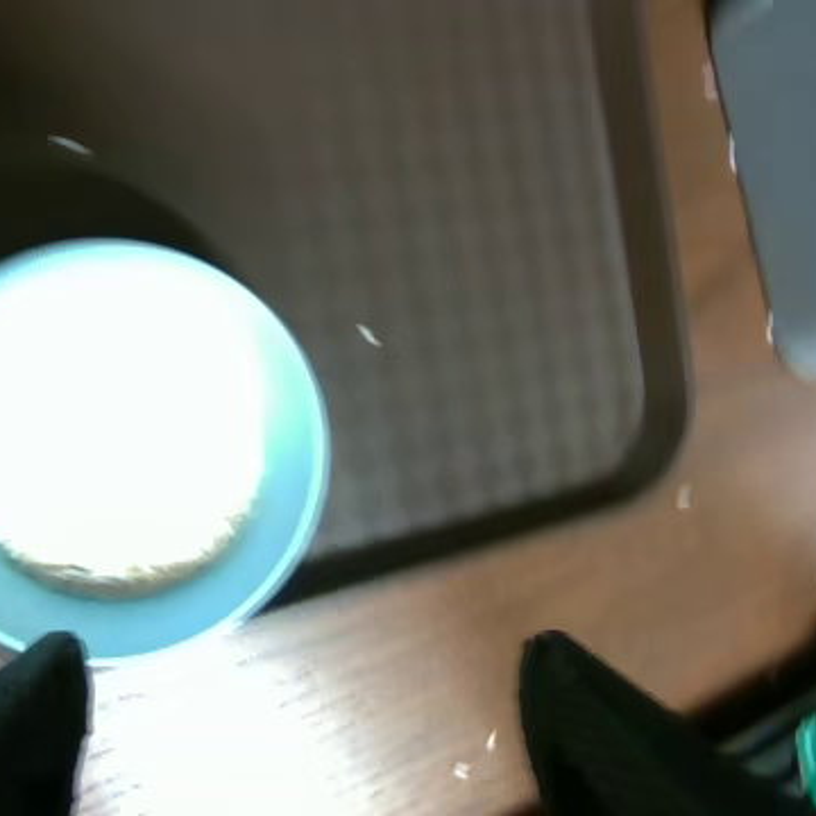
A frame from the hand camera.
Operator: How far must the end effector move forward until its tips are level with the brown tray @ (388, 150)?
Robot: Around 0.223 metres
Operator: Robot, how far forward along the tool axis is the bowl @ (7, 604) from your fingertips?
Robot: Around 0.094 metres
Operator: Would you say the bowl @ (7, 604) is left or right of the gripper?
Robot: Left
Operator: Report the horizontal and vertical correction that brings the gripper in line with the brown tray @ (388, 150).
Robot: 0.031 metres to the right / 0.037 metres up
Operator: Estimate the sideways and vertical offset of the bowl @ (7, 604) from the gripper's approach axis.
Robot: 0.085 metres to the left / 0.071 metres down
